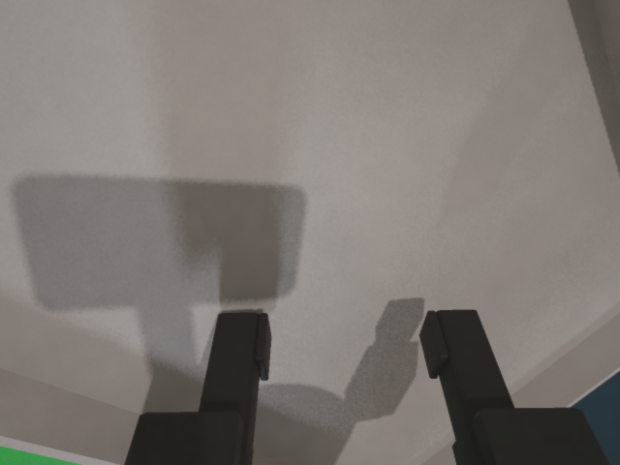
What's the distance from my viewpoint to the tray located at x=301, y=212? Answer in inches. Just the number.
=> 4.1
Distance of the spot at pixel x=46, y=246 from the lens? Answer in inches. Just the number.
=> 3.5
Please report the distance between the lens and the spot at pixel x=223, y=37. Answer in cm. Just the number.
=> 7.9
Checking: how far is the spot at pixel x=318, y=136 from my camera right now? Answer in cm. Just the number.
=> 9.5
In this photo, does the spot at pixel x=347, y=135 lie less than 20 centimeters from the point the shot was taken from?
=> yes
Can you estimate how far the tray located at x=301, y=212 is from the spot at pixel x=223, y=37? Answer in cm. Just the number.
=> 4.8
